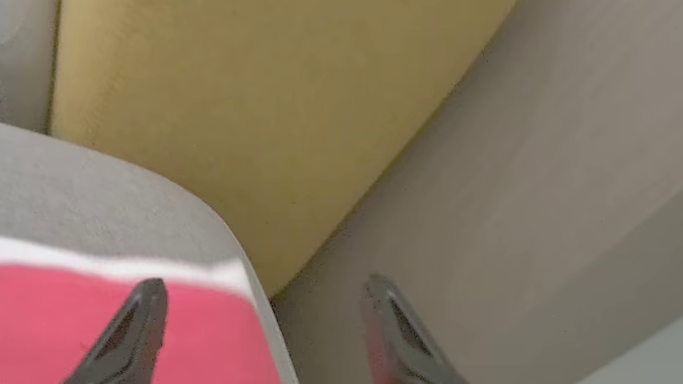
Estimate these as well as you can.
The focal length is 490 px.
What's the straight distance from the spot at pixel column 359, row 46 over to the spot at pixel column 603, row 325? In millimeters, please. Approximately 349 millimeters.
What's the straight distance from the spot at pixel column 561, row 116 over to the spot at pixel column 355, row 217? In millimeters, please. Approximately 228 millimeters.
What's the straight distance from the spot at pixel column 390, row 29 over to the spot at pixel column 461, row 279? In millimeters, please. Approximately 226 millimeters.
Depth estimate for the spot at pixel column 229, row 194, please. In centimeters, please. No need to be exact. The camera is 45 centimeters from the spot at pixel column 229, row 194.
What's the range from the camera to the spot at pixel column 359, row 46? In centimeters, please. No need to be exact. Its depth is about 41 centimeters.
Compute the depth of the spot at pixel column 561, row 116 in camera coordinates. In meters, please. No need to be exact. Looks like 0.44 meters.
